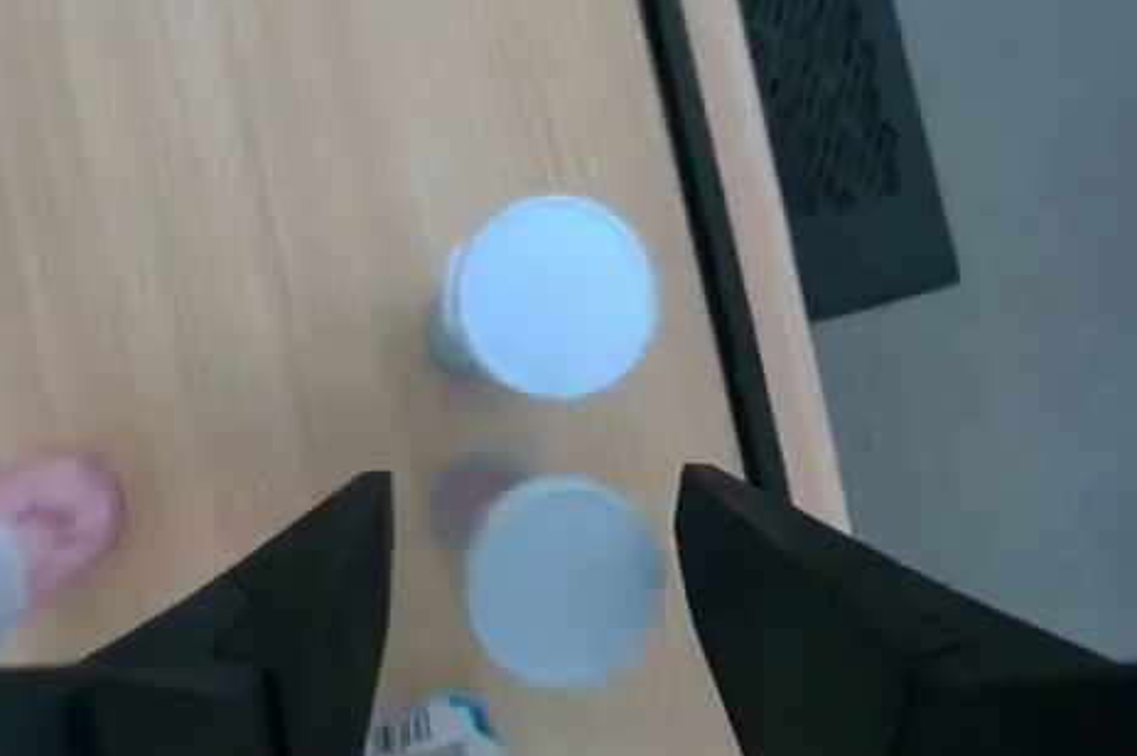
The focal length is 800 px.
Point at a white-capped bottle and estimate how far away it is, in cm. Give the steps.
Position in the image: (566, 582)
Opposite edges: (548, 474), (548, 688)
Apparent span = 688 - 474 = 214 px
Physical span: about 2.6 cm
Distance = focal length * physical span / apparent span = 800 * 2.6 / 214 = 9.7 cm
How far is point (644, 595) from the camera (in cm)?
10.0
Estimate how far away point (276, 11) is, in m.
0.156
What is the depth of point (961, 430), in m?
1.118
